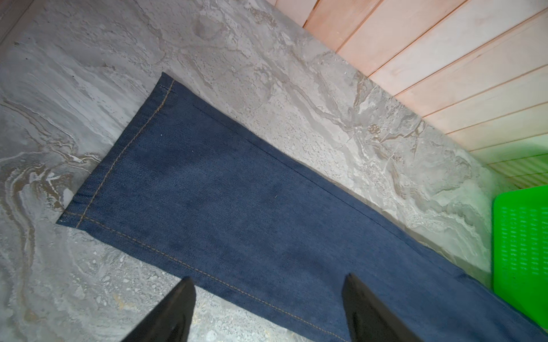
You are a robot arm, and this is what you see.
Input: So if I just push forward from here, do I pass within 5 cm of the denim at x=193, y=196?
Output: No
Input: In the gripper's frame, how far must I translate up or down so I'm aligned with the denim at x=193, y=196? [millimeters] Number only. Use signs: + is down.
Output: 22
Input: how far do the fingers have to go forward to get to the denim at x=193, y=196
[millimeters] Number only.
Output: 115
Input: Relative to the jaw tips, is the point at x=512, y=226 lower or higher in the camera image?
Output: Higher
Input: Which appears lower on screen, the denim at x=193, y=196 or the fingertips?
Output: The fingertips
